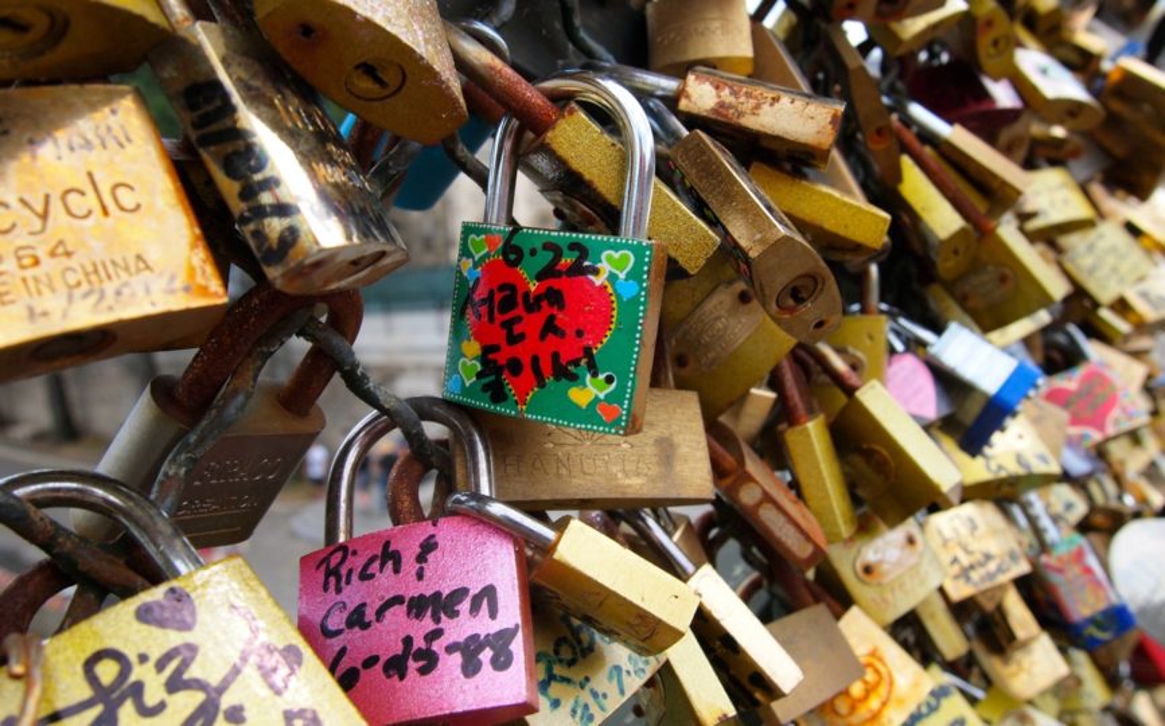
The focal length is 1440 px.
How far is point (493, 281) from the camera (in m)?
0.286
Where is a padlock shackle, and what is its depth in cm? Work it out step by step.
Pixel: (627, 131)
Opposite edges: (490, 163), (654, 140)
Span in the image = √((654 - 490)² + (163 - 140)²) = 166 px
Physical span ≈ 3.4 cm
Distance from the camera = focal length · physical span / span in the image = 1440 · 3.4 / 166 = 29.5 cm
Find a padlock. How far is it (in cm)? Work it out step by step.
Pixel: (560, 296)
Opposite edges: (536, 420), (597, 78)
Span in the image = √((597 - 536)² + (420 - 78)²) = 347 px
Physical span ≈ 6.7 cm
Distance from the camera = focal length · physical span / span in the image = 1440 · 6.7 / 347 = 27.8 cm
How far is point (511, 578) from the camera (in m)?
0.258
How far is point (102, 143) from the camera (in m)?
0.222
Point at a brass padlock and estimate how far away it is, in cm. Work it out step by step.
Pixel: (603, 459)
Opposite edges: (495, 467), (705, 453)
Span in the image = √((705 - 495)² + (467 - 453)²) = 210 px
Physical span ≈ 4.3 cm
Distance from the camera = focal length · physical span / span in the image = 1440 · 4.3 / 210 = 29.5 cm
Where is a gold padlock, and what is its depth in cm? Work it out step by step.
Pixel: (760, 241)
Opposite edges: (685, 136), (828, 332)
Span in the image = √((828 - 685)² + (332 - 136)²) = 243 px
Physical span ≈ 4.9 cm
Distance from the camera = focal length · physical span / span in the image = 1440 · 4.9 / 243 = 29.0 cm
